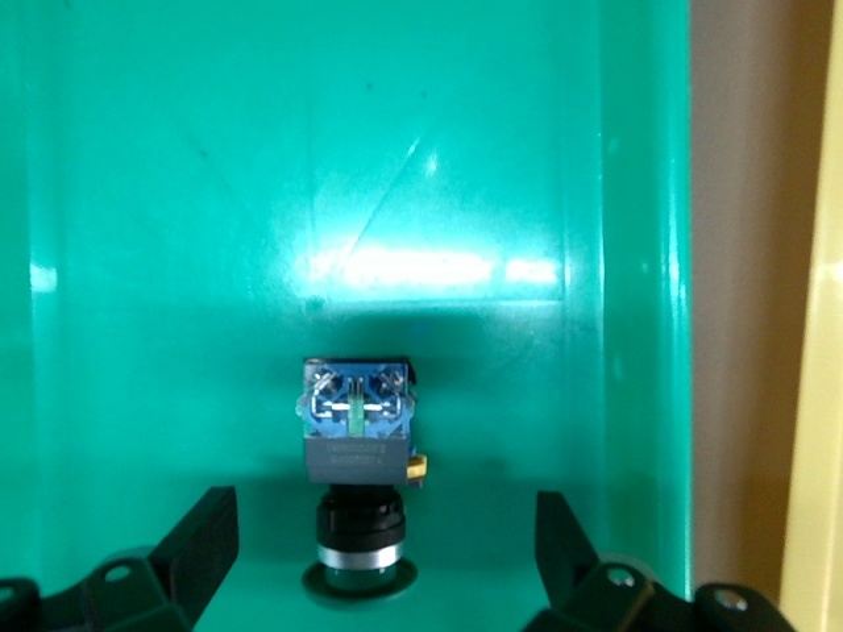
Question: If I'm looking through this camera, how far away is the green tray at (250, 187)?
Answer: 0.19 metres

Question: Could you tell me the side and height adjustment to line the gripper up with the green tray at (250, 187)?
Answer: 0.05 metres to the left; 0.10 metres up

